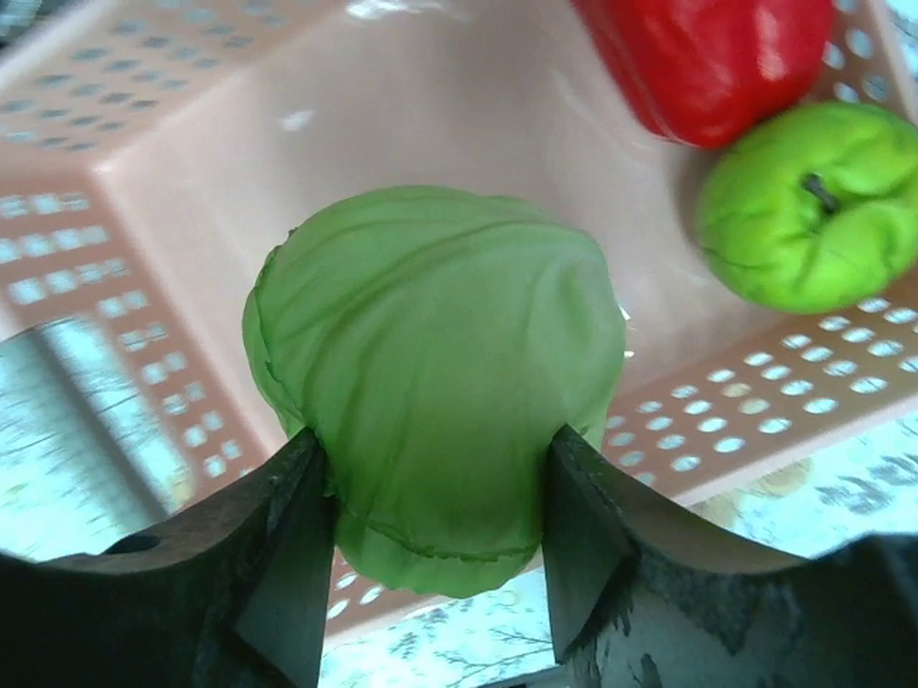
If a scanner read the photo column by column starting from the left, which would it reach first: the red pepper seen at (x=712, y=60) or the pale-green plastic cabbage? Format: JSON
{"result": "the pale-green plastic cabbage"}
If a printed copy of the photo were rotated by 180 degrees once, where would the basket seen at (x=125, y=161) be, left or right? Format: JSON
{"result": "right"}
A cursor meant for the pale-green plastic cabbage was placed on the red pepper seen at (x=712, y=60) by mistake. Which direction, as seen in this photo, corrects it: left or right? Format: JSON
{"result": "left"}
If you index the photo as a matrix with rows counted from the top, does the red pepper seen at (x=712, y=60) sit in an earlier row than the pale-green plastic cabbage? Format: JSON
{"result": "yes"}
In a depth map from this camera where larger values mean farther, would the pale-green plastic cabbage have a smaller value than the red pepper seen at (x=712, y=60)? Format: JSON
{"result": "yes"}
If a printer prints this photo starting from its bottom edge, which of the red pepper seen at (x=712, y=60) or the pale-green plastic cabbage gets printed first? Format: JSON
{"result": "the pale-green plastic cabbage"}
